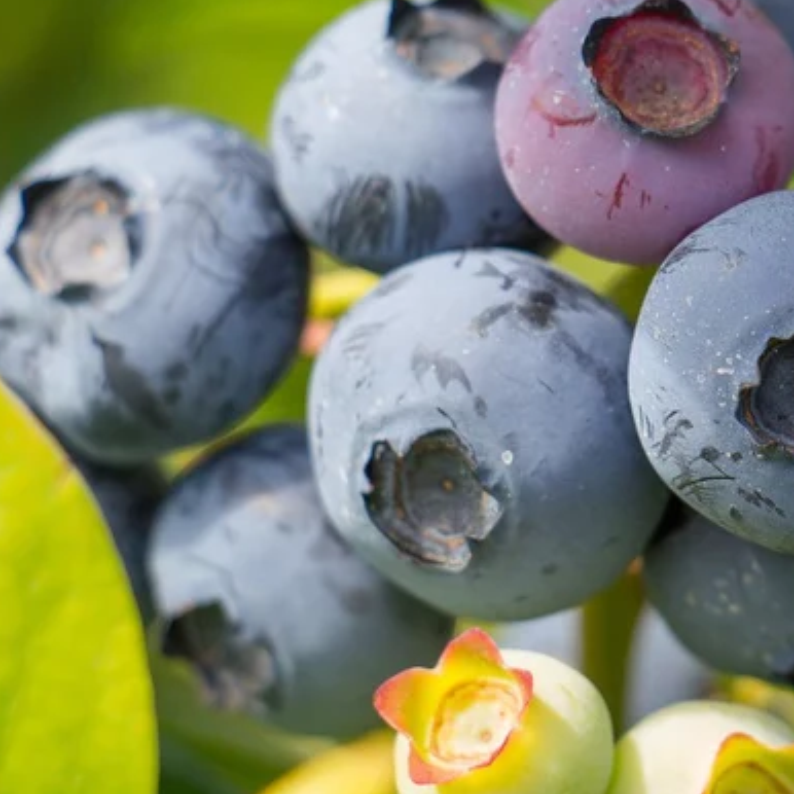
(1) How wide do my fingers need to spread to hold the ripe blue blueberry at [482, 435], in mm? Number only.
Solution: 15
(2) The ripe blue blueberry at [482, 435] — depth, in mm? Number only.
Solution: 132
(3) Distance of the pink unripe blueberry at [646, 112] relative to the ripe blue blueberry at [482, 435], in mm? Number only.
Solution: 15
